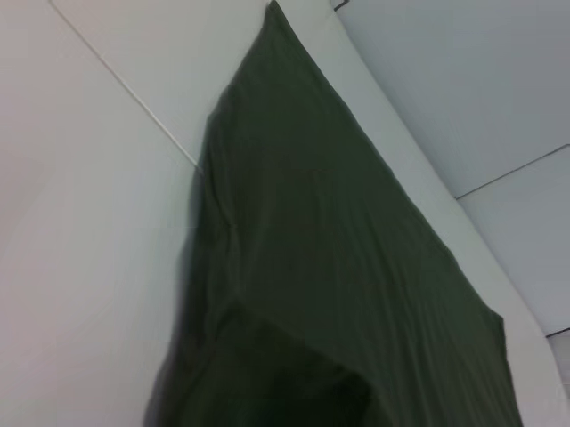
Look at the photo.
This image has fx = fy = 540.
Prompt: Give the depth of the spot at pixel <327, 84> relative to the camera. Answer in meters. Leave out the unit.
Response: 0.577

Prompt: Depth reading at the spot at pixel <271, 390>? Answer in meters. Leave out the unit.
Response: 0.263

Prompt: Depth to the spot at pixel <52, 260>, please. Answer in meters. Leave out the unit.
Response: 0.196

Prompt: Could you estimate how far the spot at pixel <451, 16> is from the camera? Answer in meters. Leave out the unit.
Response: 0.796

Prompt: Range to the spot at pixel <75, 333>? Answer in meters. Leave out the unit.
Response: 0.191

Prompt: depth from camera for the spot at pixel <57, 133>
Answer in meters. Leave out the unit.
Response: 0.228

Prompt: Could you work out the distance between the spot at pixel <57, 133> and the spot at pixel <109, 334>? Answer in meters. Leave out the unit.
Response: 0.087

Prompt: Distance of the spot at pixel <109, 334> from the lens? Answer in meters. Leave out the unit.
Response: 0.202

